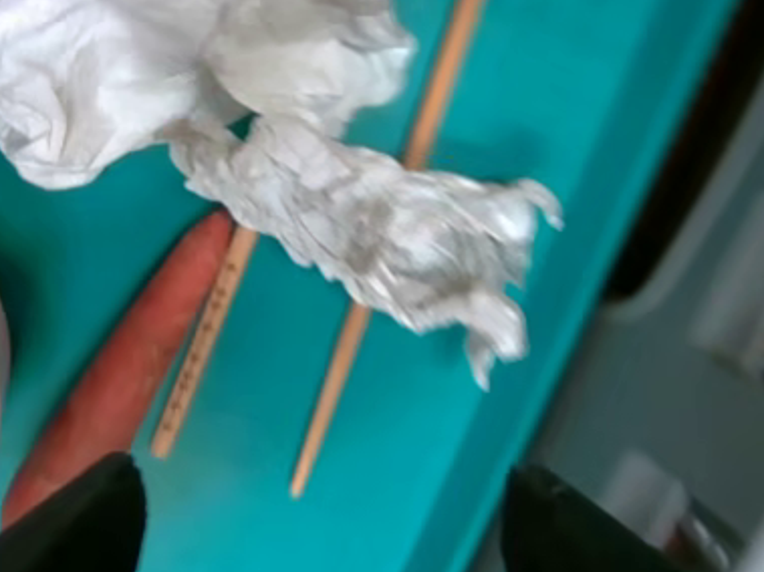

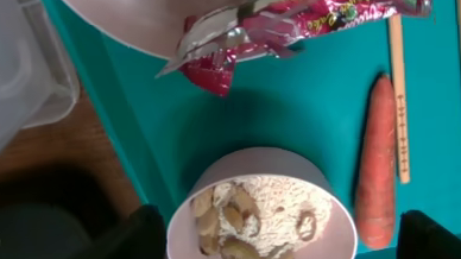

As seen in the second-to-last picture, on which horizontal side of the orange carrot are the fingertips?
right

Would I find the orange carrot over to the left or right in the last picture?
right

